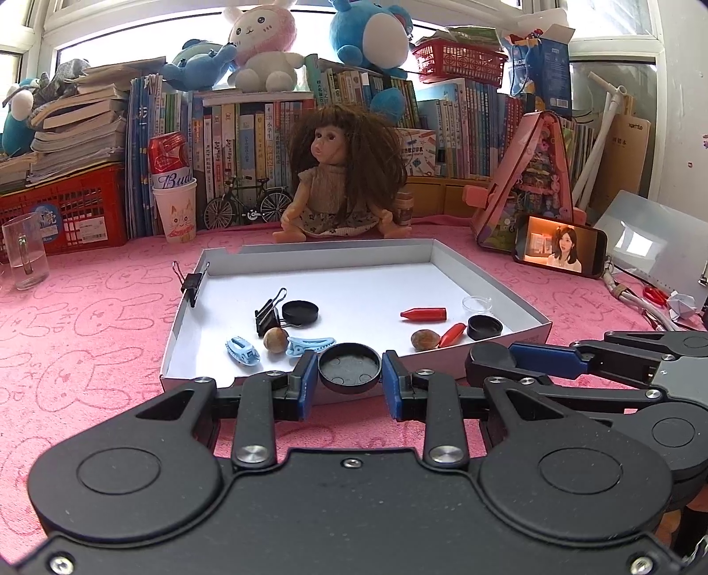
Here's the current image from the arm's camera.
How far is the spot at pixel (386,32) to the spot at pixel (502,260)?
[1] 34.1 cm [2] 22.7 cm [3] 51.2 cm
3

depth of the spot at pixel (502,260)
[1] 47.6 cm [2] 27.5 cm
1

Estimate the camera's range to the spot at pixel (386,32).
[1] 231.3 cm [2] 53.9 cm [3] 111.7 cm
2

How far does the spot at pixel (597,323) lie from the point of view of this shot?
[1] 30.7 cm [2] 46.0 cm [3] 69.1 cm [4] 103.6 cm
1

